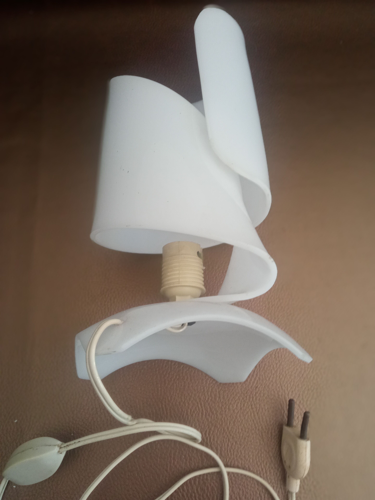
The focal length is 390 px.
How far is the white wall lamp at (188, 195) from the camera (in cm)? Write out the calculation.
Edge pixels: (199, 13), (268, 350)
Real span ≈ 25.9 cm
Apparent span = √((268 − 199)² + (350 − 13)²) = 344 px
Distance = focal length × real span / apparent span = 390 × 25.9 / 344 = 29.4 cm
